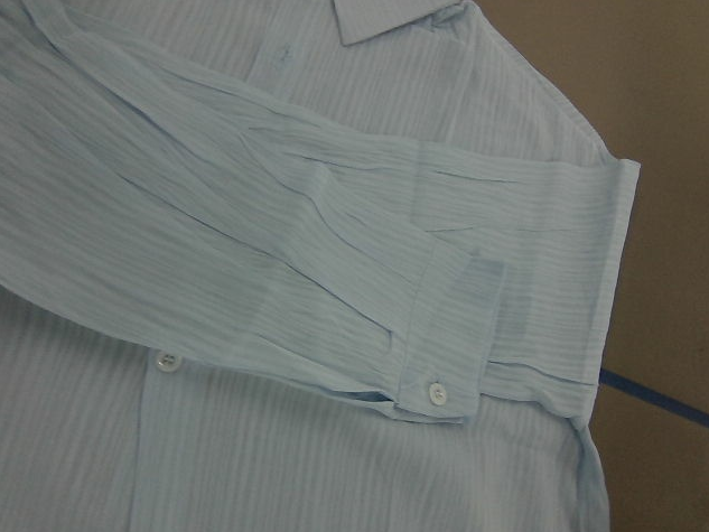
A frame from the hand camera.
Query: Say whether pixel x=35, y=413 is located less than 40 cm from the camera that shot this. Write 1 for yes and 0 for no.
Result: 1
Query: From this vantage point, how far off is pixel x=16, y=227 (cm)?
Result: It's 23.5 cm away.
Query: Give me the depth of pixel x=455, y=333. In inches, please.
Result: Roughly 12.3 in from the viewpoint.
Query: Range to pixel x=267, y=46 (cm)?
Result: Somewhere near 30.8 cm.
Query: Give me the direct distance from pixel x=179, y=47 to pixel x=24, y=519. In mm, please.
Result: Best guess: 242 mm.
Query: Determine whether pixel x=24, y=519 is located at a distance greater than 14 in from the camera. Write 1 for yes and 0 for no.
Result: 0
